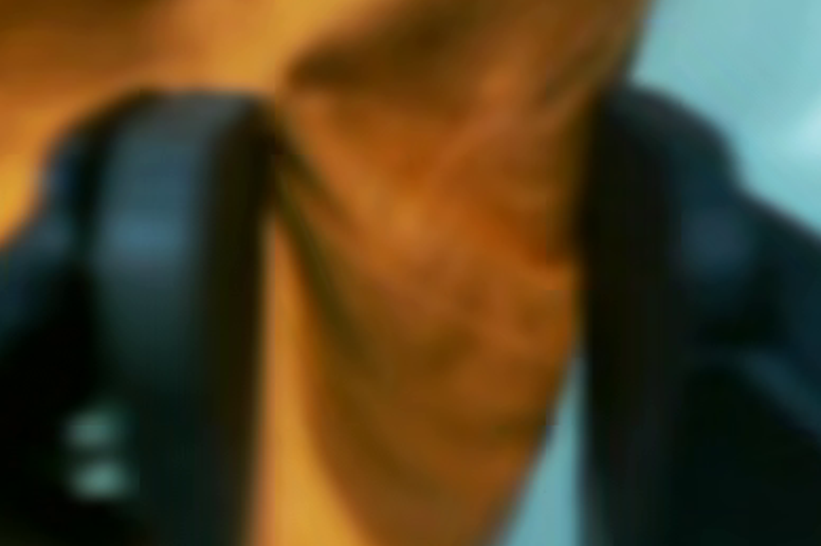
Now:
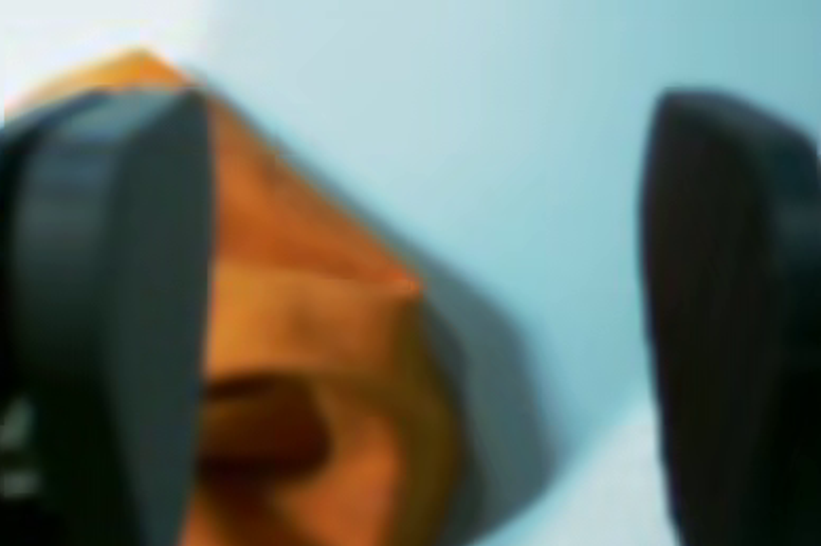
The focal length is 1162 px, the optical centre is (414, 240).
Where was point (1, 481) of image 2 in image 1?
on the gripper
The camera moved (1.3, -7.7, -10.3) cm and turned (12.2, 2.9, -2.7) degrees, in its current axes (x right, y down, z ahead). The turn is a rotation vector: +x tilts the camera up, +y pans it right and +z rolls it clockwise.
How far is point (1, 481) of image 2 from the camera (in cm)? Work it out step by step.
Same point in image 1: it moves with the camera, so can't triangulate
Depth by eye ≈ 8.9 cm
